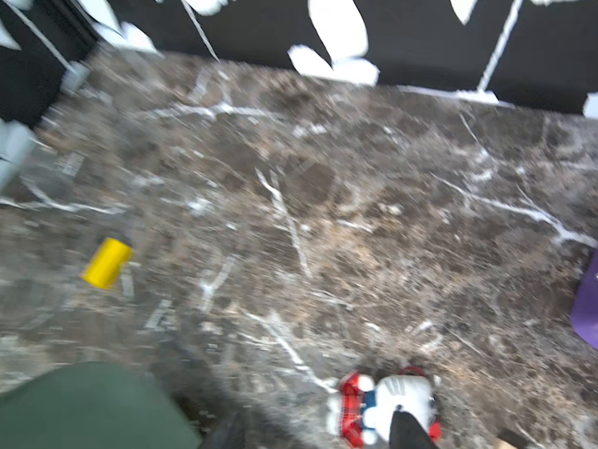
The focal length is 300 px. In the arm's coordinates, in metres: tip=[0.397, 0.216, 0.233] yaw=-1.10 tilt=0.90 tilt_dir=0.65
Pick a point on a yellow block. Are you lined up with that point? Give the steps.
Yellow block: pixel (114, 253)
Going straight down, the gripper lands at: (359, 405)
Error right in the image ≈ -0.316 m
Error up in the image ≈ 0.165 m
Image right, in the arm's axes = (cos(yaw), sin(yaw)) = (cos(-1.10), sin(-1.10)) = (0.454, -0.891)
Image up, in the arm's axes = (-sin(yaw), cos(yaw)) = (0.891, 0.454)
Move = error right × image right + error up × image up = -0.316 × (0.454, -0.891) + 0.165 × (0.891, 0.454) = (0.004, 0.356) m
Target = tip + move = (0.397, 0.216) + (0.004, 0.356) = (0.401, 0.572) m
Length of the move = √(0.004² + 0.356²) = 0.356 m
Lined up (within 0.02 m)? 0.356 ≥ 0.02, so no
